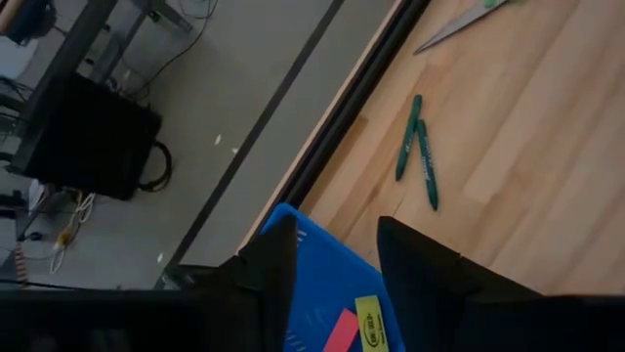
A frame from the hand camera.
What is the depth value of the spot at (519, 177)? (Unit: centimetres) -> approx. 25.0 cm
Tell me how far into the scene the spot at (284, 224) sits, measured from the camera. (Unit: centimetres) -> approx. 9.6 cm
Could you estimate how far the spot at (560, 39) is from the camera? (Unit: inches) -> approx. 10.5 in
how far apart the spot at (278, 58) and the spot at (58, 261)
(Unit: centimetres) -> approx. 215.0 cm
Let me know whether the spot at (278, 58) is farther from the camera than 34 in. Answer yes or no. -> yes
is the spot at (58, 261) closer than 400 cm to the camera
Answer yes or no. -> yes
